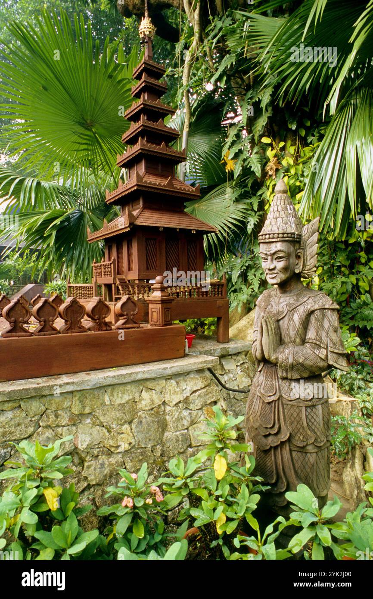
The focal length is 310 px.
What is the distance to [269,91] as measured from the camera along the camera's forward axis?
4320 millimetres

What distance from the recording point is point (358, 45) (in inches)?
86.4

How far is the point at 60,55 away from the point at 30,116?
0.84m

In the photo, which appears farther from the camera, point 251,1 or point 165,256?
point 251,1

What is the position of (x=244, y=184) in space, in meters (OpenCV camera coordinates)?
(0.98, -1.93, 5.23)

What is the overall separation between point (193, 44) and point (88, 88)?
2.18 metres

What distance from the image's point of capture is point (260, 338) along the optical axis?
1994 millimetres

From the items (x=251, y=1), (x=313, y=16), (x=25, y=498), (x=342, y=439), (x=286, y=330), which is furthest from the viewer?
(x=251, y=1)

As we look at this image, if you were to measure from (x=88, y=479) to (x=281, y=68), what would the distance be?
164 inches

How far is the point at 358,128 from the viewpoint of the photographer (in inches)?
109

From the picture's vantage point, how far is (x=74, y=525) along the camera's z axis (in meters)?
1.33

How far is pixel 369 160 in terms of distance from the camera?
2639 mm

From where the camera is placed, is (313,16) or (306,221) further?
(306,221)

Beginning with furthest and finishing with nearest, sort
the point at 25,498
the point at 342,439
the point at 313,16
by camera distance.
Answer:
1. the point at 342,439
2. the point at 313,16
3. the point at 25,498

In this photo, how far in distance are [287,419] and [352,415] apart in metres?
1.83

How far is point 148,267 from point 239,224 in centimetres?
210

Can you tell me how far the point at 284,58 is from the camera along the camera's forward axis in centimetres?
334

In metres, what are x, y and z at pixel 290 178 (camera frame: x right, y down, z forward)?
(1.54, -1.80, 4.62)

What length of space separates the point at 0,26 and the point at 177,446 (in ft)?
63.7

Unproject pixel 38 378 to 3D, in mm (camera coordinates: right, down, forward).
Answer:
(-1082, 573, 2264)

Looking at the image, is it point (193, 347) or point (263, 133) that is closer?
point (193, 347)

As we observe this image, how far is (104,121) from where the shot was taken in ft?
15.3

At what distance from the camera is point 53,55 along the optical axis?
12.5 ft
